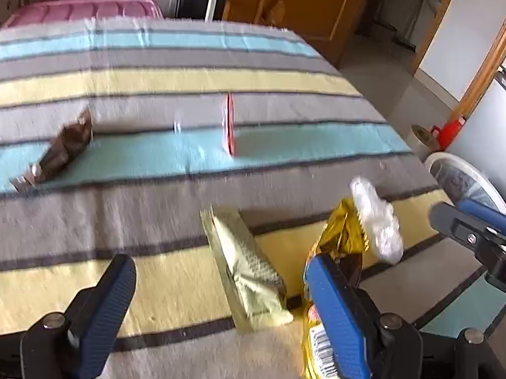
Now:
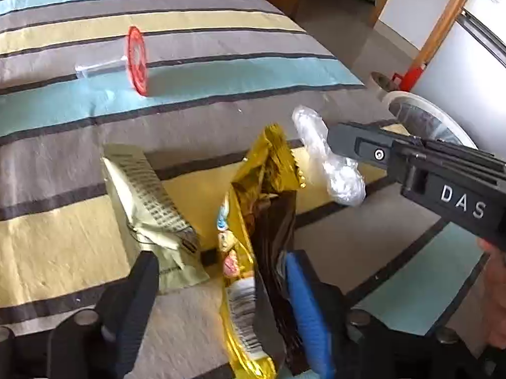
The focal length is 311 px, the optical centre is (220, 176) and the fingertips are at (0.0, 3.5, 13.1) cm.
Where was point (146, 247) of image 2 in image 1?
[242, 293]
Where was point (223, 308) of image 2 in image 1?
[305, 343]
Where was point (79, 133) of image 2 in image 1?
[178, 187]
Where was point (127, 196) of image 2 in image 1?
[231, 250]
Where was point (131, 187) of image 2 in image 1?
[236, 243]
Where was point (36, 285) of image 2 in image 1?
[146, 320]
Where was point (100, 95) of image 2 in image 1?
[193, 152]
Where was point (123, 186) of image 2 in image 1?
[228, 241]
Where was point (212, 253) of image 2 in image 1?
[296, 300]
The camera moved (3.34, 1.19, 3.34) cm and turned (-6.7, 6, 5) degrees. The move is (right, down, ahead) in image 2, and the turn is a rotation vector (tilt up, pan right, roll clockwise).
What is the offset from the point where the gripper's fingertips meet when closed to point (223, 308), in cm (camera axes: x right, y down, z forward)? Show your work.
In image 1: (305, 343)
Lens distortion: too large to triangulate
Depth by eye ≈ 11.9 cm
Right of the camera ≈ 0.1 cm
Down from the camera ≈ 5.4 cm
From the fingertips = (right, down, depth) - fingertips = (0.1, 5.4, 11.9) - (0.0, 3.5, 13.1) = (0.1, 1.9, -1.2) cm
Would closing now pinch that exact spot? maybe
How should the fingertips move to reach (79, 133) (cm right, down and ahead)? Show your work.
In image 1: (178, 187)
Lens distortion: too large to triangulate
Depth by eye ≈ 17.0 cm
Right of the camera ≈ -8.3 cm
Down from the camera ≈ -2.6 cm
From the fingertips = (right, down, depth) - fingertips = (-8.3, -2.6, 17.0) - (0.0, 3.5, 13.1) = (-8.3, -6.1, 3.9) cm
Would closing now pinch that exact spot? no
